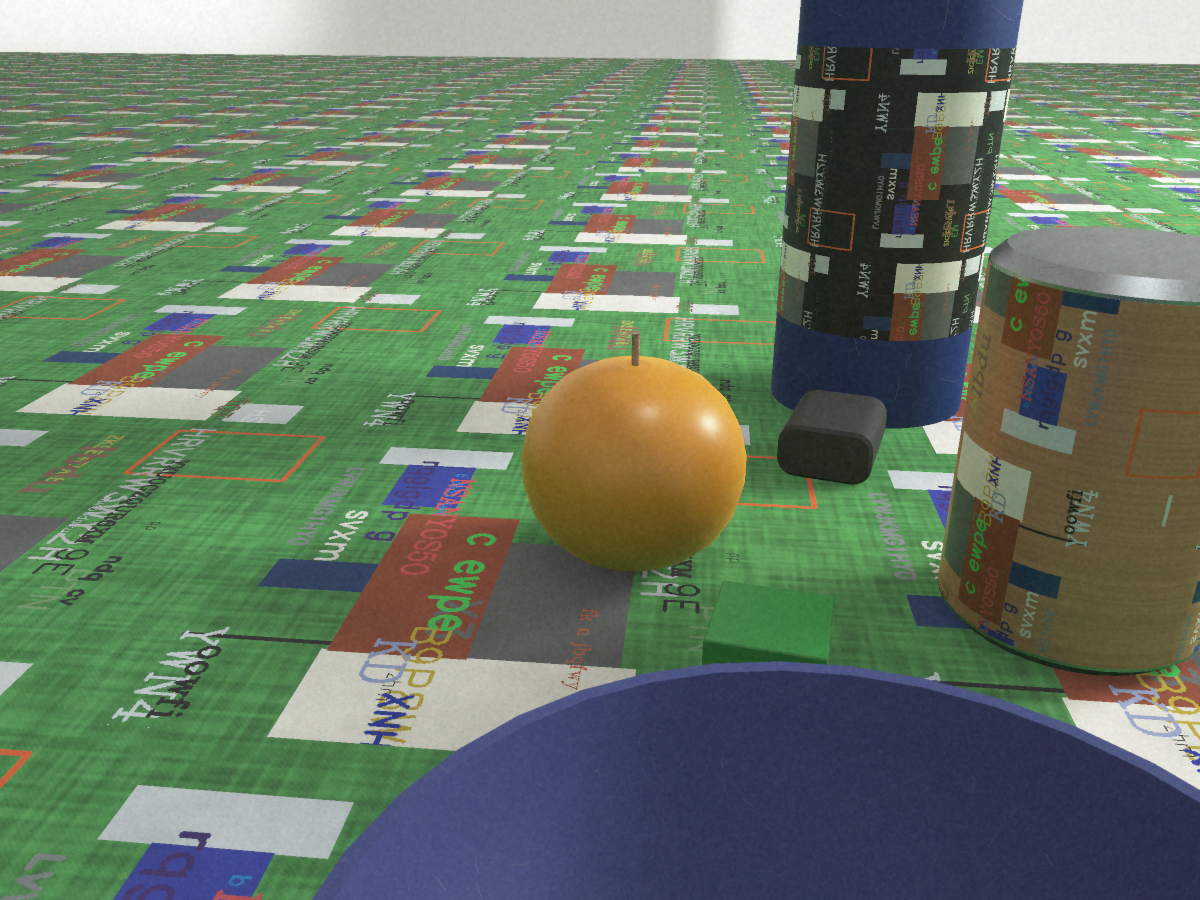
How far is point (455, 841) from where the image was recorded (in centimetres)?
16.8

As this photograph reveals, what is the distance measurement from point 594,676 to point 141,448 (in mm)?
244

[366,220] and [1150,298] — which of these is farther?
[366,220]

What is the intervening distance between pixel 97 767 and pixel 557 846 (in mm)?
127

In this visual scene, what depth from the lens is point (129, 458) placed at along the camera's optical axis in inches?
16.08

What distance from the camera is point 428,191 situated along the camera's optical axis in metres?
1.034

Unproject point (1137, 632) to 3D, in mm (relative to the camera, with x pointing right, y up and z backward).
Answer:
(142, -48, -266)

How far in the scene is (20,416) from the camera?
45.0cm

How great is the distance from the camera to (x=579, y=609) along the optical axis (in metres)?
0.306

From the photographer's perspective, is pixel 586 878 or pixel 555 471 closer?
pixel 586 878

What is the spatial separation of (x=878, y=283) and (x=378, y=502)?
22.1cm

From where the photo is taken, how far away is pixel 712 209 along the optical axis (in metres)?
0.947

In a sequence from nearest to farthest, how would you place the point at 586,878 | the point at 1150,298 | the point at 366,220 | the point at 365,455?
the point at 586,878 → the point at 1150,298 → the point at 365,455 → the point at 366,220

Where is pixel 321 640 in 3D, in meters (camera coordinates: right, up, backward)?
(-0.080, -0.055, -0.290)

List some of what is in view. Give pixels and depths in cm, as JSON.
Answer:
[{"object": "plug", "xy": [832, 437], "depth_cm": 38.4}]

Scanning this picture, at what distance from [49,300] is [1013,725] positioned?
0.632 metres

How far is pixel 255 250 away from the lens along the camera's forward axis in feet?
2.527

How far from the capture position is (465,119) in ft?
5.765
